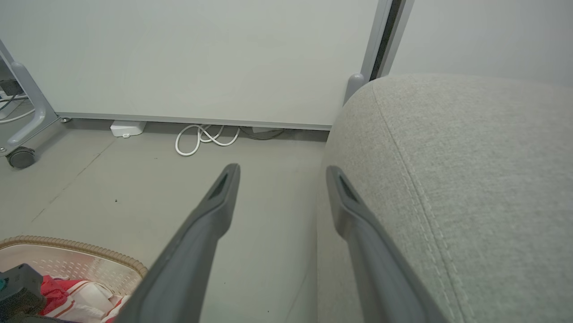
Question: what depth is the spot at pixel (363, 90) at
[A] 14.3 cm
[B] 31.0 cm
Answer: [B] 31.0 cm

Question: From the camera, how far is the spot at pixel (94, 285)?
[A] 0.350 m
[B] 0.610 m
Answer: [A] 0.350 m

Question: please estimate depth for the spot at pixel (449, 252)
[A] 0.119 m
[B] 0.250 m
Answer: [A] 0.119 m

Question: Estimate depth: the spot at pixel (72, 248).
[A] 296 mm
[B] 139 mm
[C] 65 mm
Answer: [A] 296 mm

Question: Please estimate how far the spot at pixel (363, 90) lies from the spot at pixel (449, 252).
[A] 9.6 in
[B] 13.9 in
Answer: [A] 9.6 in

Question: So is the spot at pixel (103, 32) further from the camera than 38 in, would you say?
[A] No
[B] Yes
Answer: [A] No

